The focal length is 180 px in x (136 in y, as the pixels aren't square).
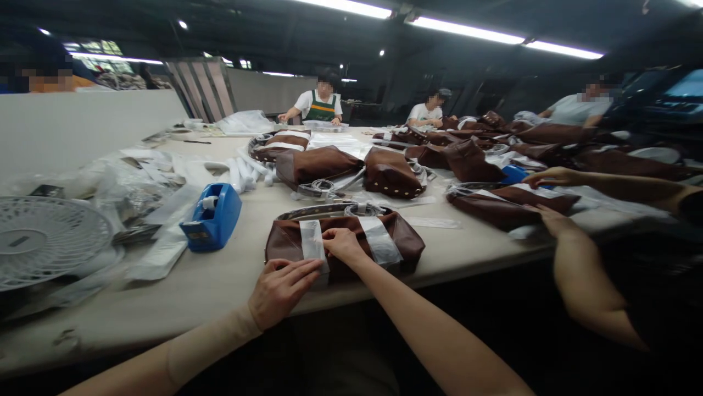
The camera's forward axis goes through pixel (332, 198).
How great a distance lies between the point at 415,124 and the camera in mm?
1974

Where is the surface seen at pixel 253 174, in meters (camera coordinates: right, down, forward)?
(-0.303, -0.123, 0.680)

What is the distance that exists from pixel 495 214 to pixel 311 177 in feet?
1.866

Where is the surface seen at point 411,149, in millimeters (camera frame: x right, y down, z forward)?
(436, -356, 970)

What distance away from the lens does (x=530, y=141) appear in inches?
43.45

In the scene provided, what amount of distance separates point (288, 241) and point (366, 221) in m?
0.189

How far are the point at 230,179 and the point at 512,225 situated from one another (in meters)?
0.877

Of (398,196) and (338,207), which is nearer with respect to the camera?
(338,207)

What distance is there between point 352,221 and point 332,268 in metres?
0.145

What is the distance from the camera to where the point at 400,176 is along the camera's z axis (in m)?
0.594

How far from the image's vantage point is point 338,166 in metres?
0.651

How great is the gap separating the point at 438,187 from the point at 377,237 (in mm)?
554

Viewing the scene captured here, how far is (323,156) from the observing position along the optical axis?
647 mm

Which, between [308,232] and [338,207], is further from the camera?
[338,207]

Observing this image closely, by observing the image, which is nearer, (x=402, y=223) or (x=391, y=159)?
(x=402, y=223)

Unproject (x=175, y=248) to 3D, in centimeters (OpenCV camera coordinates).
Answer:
(-33.0, 13.9, 37.1)

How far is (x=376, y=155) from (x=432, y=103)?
80.96 inches

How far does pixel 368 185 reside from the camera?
64.5 centimetres

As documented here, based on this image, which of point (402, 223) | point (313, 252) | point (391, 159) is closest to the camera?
point (313, 252)

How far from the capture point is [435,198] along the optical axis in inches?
26.92

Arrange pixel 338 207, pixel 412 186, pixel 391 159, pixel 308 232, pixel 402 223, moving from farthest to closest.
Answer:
pixel 391 159 → pixel 412 186 → pixel 338 207 → pixel 402 223 → pixel 308 232

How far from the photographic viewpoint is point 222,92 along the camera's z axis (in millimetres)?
1637

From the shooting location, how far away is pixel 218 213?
41.6 cm
